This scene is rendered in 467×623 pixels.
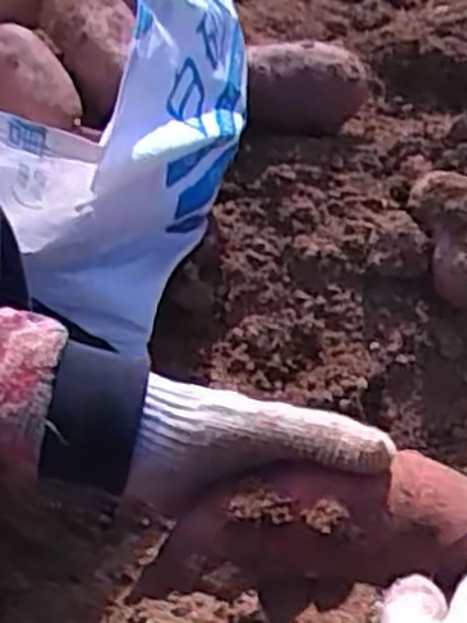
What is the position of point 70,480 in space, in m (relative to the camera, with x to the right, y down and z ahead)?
(-0.081, 0.084, 0.472)

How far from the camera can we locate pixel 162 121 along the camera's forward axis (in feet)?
2.609

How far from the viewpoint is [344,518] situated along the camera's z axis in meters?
0.414

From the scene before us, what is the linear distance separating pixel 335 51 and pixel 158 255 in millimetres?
298

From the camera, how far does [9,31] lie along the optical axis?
849 millimetres

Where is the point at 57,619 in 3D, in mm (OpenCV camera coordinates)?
(-145, 252, 779)

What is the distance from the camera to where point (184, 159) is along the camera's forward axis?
82.1 cm

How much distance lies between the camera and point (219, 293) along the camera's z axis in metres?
0.934

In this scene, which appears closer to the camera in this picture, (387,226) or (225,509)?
(225,509)

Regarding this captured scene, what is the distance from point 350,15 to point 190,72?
1.201 ft

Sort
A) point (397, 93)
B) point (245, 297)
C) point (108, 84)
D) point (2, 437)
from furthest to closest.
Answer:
point (397, 93)
point (245, 297)
point (108, 84)
point (2, 437)

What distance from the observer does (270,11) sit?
115.0 cm

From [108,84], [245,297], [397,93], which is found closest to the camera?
[108,84]

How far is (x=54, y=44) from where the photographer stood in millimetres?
866

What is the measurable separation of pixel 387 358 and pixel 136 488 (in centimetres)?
49.4

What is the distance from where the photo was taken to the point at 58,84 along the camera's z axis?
2.767ft

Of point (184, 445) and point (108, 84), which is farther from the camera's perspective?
point (108, 84)

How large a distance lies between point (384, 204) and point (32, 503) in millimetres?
452

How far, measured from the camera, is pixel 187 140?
2.650ft

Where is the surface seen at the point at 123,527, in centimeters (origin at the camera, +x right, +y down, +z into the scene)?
(-9.6, 18.9, 83.1)

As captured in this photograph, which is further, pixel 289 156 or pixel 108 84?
pixel 289 156

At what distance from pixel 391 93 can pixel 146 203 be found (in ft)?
1.228

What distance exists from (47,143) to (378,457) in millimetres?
357
